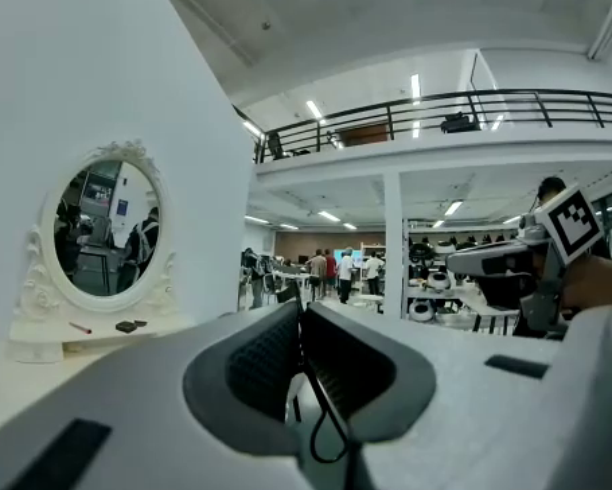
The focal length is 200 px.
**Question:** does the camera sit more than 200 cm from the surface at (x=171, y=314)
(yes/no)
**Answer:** No.

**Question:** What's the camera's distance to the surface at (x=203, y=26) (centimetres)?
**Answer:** 260

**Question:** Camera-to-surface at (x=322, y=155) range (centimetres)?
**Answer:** 305

